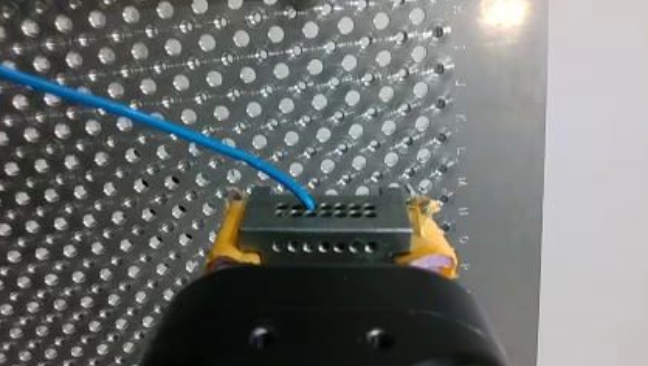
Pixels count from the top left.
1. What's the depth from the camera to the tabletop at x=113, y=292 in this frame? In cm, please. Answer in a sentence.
The camera sees the tabletop at x=113, y=292 at a depth of 32.7 cm.
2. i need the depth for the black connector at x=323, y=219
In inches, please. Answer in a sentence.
The distance between the lens and the black connector at x=323, y=219 is 4.8 in.
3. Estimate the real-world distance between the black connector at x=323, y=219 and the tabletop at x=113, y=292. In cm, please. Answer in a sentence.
Going straight from the black connector at x=323, y=219 to the tabletop at x=113, y=292 covers 26.2 cm.
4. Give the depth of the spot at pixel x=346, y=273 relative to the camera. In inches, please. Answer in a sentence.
The z-distance from the camera to the spot at pixel x=346, y=273 is 3.3 in.
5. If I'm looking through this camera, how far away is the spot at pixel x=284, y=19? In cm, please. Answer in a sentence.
The z-distance from the camera to the spot at pixel x=284, y=19 is 26.6 cm.
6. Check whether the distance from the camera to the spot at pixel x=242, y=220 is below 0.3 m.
yep
